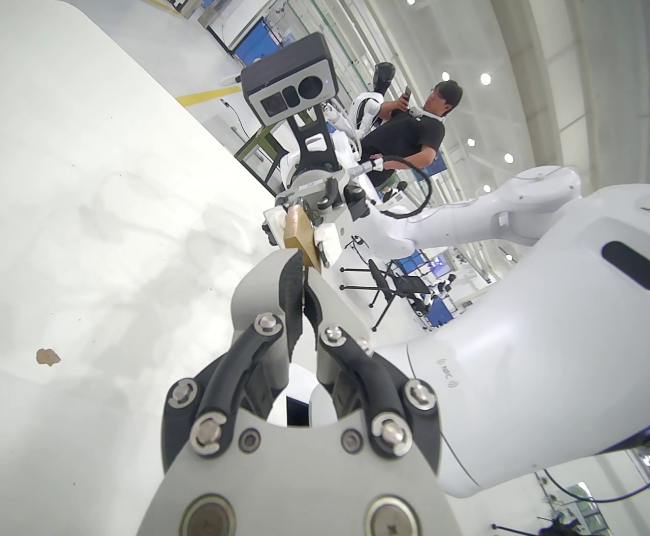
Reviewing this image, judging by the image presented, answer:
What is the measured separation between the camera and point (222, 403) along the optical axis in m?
0.064

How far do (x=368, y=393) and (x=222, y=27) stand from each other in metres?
6.133

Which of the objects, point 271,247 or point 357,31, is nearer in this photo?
point 271,247

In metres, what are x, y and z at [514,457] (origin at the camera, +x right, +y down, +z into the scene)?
(0.235, 0.211, 0.252)

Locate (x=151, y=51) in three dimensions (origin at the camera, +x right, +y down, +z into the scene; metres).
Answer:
(-1.466, -2.062, 2.099)

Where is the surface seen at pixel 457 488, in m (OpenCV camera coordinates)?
(0.186, 0.270, 0.279)

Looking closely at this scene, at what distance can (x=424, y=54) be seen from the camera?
4066mm

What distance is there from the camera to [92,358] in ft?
0.567

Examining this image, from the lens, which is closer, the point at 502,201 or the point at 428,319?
the point at 502,201

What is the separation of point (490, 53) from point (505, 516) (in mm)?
6228

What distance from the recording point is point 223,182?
0.492m

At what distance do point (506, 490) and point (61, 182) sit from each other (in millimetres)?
4869

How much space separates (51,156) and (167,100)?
13.95 inches

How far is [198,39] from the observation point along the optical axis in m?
3.654

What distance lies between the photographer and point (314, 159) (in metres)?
0.254

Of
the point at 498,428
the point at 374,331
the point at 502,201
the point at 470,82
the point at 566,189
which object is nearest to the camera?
the point at 498,428

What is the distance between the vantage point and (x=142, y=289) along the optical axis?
237 millimetres

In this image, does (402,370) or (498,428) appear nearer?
(498,428)

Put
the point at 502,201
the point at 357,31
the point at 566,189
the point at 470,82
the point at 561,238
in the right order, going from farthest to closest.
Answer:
1. the point at 357,31
2. the point at 470,82
3. the point at 502,201
4. the point at 566,189
5. the point at 561,238

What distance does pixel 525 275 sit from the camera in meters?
0.304

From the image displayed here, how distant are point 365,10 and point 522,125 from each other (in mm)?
3266

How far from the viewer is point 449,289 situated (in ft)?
14.732

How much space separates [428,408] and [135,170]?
398 mm
